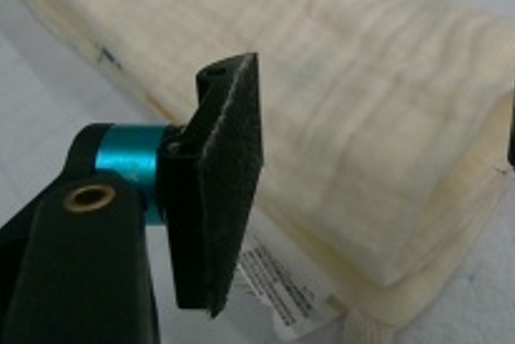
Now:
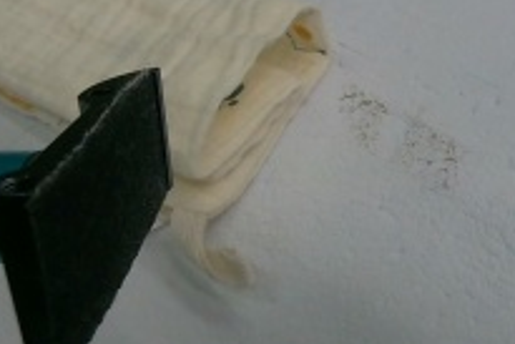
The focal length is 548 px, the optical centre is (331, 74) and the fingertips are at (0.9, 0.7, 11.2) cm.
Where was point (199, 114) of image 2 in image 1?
[402, 201]
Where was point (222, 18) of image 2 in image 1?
[430, 48]
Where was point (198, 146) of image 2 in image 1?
[396, 246]
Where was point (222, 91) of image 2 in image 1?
[434, 171]
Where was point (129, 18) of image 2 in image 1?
[307, 32]
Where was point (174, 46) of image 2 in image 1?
[366, 82]
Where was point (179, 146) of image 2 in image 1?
[369, 242]
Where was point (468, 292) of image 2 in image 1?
out of view
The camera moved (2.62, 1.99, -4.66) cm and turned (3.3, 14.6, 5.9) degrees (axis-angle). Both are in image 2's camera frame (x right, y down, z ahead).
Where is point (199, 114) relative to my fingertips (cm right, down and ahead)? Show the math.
Same point in image 1: (402, 201)
Lens distortion: small
Corrected for the turn = (402, 201) rotated by (-3.3, -14.6, -5.9) degrees = (276, 233)
Parallax in y = 233 - 114 = 119 px
Pixels from centre = 233 - 74 = 159 px
Depth = (focal length * move down - pixels from centre * move ahead) / parallax = (548 * 1.99 - 159 * (-4.66)) / 119 = (1090.52 - (-740.94)) / 119 = 1831.46 / 119 = 15.4 cm
Right of the camera = (x - centre x) * depth / focal length = (199 - 331) * 15.4 / 548 = -3.7 cm
Down from the camera = (y - centre y) * depth / focal length = (114 - 74) * 15.4 / 548 = 1.1 cm
From the fingertips = (right, down, depth) - fingertips = (-3.7, 1.1, 15.4) - (0.9, 0.7, 11.2) = (-4.6, 0.4, 4.2) cm
Between the fingers? no
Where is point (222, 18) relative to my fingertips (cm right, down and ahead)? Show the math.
Same point in image 1: (430, 48)
Lens distortion: small
Corrected for the turn = (430, 48) rotated by (-3.3, -14.6, -5.9) degrees = (288, 77)
Parallax in x = 288 - 222 = 66 px
Pixels from centre = 288 - 331 = -43 px
Depth = (focal length * move right - pixels from centre * move ahead) / parallax = (548 * 2.62 - (-43) * (-4.66)) / 66 = (1435.76 - 200.38) / 66 = 1235.38 / 66 = 18.7 cm
Right of the camera = (x - centre x) * depth / focal length = (222 - 331) * 18.7 / 548 = -3.7 cm
Down from the camera = (y - centre y) * depth / focal length = (18 - 74) * 18.7 / 548 = -1.9 cm
From the fingertips = (right, down, depth) - fingertips = (-3.7, -1.9, 18.7) - (0.9, 0.7, 11.2) = (-4.6, -2.6, 7.5) cm
Between the fingers? no
